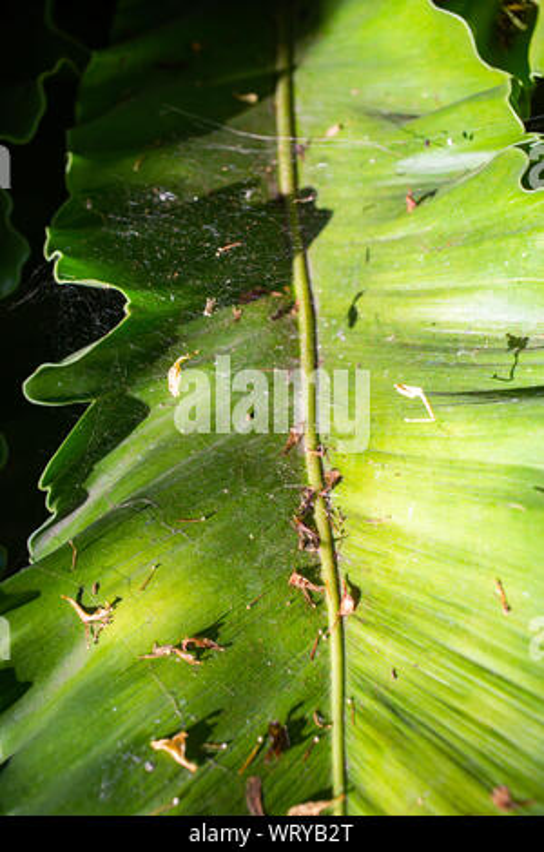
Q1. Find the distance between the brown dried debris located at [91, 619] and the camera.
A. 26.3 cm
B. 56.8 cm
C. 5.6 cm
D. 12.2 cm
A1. A

